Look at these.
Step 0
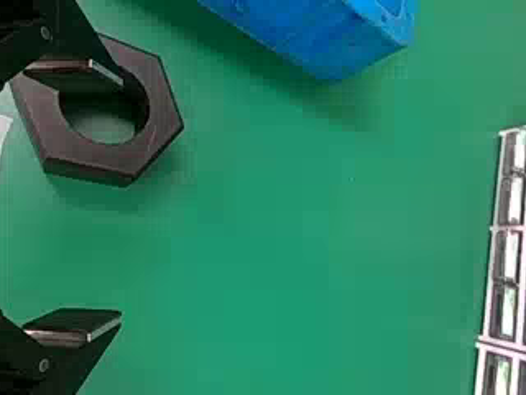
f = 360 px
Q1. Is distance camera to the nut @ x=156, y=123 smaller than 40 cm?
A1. Yep

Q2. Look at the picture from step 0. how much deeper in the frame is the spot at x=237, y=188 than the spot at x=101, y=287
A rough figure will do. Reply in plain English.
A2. The front-to-back separation from the spot at x=101, y=287 back to the spot at x=237, y=188 is 6 cm.

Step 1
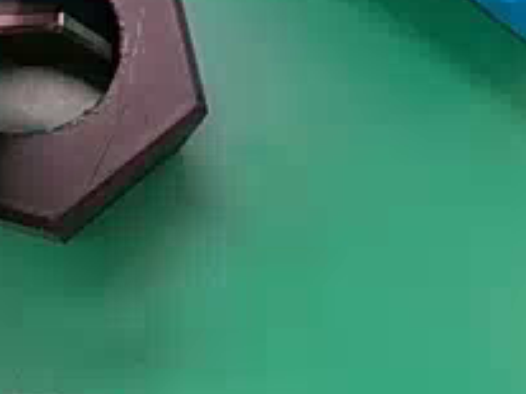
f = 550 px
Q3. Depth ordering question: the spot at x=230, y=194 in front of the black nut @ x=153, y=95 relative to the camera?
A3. Nope

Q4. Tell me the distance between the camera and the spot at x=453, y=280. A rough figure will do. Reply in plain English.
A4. The spot at x=453, y=280 sits 23 cm from the camera.

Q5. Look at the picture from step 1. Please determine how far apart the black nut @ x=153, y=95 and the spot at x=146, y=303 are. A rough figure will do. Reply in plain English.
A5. The straight-line distance between the black nut @ x=153, y=95 and the spot at x=146, y=303 is 8 cm.

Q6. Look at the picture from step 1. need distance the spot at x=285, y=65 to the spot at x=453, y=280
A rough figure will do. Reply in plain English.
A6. The spot at x=453, y=280 lies at a distance from the spot at x=285, y=65 of about 11 cm.

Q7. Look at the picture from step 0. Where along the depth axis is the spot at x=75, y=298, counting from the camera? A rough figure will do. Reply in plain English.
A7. The camera depth at the spot at x=75, y=298 is 25 cm.

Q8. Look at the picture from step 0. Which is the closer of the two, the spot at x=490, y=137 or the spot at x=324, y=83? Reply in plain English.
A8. Checking the spot at x=490, y=137 against the spot at x=324, y=83, the one with less depth is the spot at x=324, y=83.

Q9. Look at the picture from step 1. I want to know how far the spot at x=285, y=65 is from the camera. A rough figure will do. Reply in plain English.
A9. Looking through the camera, the spot at x=285, y=65 is about 22 cm away.

